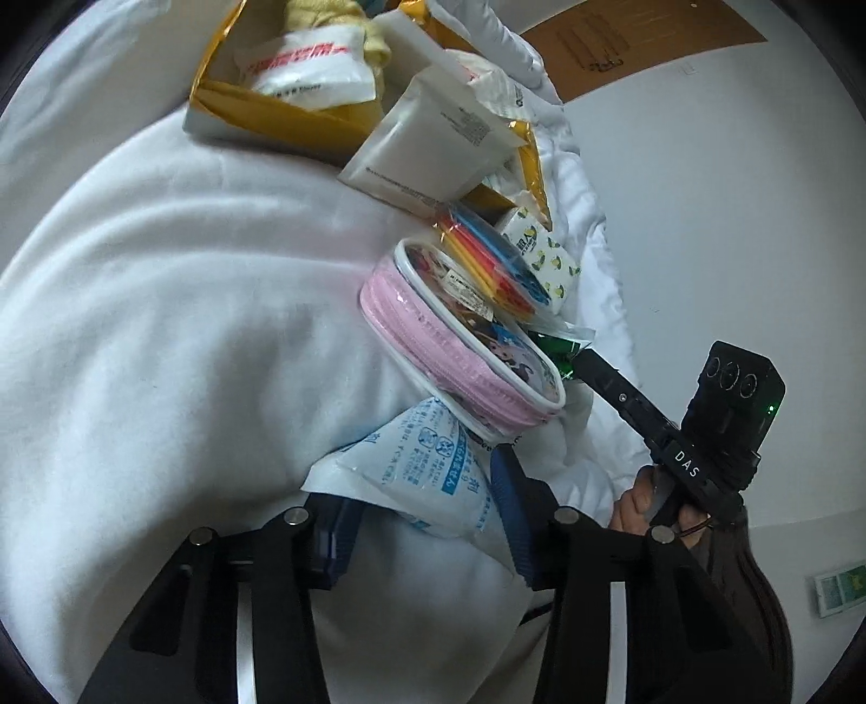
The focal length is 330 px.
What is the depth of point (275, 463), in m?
0.09
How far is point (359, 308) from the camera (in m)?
0.13
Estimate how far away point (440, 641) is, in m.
0.09
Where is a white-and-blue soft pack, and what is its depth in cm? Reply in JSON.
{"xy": [428, 477], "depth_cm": 10.1}
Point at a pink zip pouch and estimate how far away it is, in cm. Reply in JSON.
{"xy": [460, 347], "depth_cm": 11.7}
